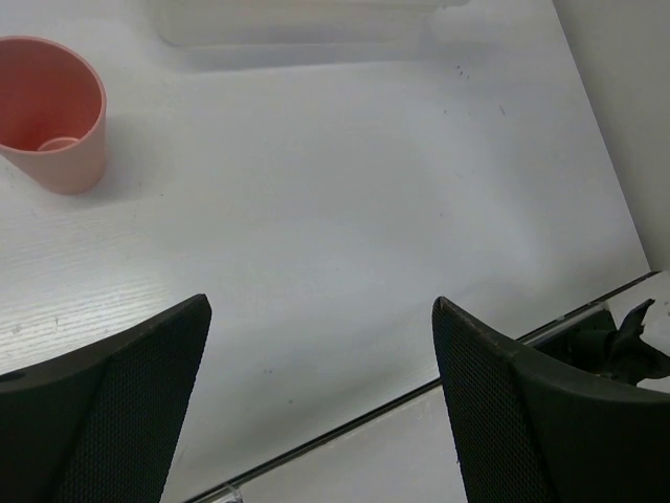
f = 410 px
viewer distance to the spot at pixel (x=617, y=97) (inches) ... 28.7
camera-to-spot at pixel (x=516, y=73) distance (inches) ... 26.6
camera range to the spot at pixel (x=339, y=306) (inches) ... 18.4
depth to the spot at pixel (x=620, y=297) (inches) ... 26.4
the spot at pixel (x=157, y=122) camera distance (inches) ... 16.7
